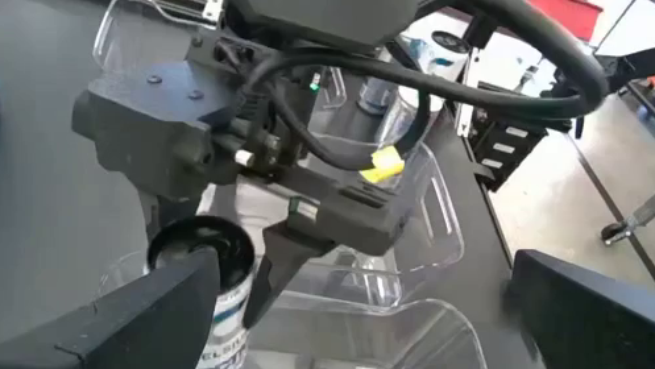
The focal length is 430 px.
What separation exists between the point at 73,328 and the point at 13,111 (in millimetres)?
507

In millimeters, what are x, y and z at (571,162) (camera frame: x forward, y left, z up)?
(2574, -1490, 132)

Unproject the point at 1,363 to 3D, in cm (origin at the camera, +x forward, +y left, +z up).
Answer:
(5.0, 3.9, -2.1)

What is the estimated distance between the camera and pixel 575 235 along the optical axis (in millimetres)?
2053

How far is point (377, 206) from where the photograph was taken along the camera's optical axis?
18.5cm

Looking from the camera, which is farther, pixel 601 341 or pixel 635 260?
pixel 635 260

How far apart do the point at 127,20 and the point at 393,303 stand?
56.4cm

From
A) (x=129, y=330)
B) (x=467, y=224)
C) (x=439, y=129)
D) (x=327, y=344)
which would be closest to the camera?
(x=129, y=330)

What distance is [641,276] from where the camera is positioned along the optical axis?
1984 mm

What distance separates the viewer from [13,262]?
13.83 inches

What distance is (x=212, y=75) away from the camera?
0.597 feet

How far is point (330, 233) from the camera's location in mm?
185

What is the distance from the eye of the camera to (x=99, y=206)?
0.41 meters

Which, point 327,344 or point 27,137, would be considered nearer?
point 327,344

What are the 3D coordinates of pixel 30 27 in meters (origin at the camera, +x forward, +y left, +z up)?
(0.569, 0.392, 0.208)

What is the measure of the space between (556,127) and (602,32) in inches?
115.45

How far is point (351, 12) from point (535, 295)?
0.10m

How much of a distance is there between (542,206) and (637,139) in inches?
64.80

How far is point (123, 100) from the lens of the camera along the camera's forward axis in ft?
0.49

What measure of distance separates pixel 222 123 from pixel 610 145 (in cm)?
342.7

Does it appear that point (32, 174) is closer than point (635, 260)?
Yes

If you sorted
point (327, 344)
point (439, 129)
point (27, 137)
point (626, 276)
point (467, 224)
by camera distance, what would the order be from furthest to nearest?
1. point (626, 276)
2. point (439, 129)
3. point (467, 224)
4. point (27, 137)
5. point (327, 344)

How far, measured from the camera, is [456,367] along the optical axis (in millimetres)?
305
